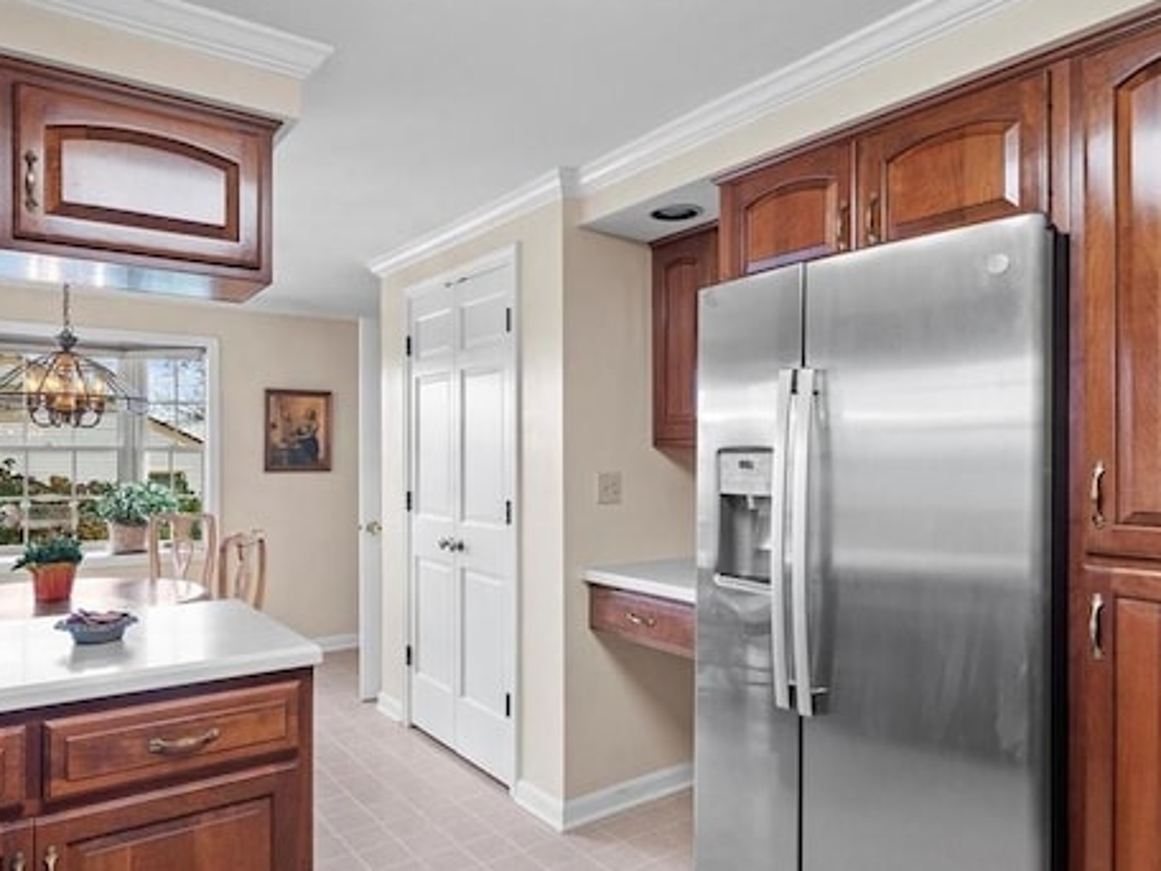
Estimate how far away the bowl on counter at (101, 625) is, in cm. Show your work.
Edge pixels: (56, 622), (134, 624)
Physical size ≈ 17.3 cm
Size in pixels = √((134 − 56)² + (624 − 622)²) = 78 px
Focal length ≈ 810 px
Depth = focal length × physical size ÷ size in pixels = 810 × 17.3 ÷ 78 = 179.7 cm
